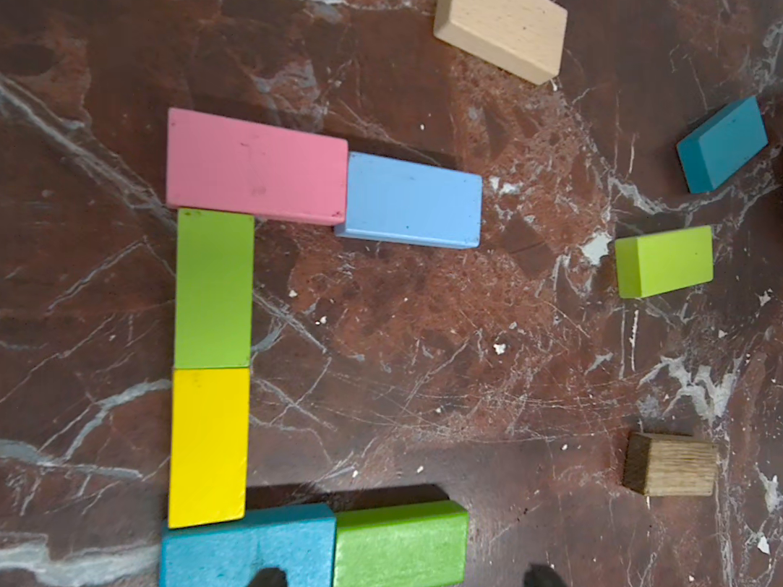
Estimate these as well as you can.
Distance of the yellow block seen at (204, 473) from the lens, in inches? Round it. approximately 7 inches
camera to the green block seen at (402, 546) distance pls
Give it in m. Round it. approximately 0.20 meters
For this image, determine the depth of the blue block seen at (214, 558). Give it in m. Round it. approximately 0.17 meters
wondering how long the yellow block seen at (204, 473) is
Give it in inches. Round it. approximately 2 inches
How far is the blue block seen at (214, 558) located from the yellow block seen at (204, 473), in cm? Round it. approximately 3 centimeters
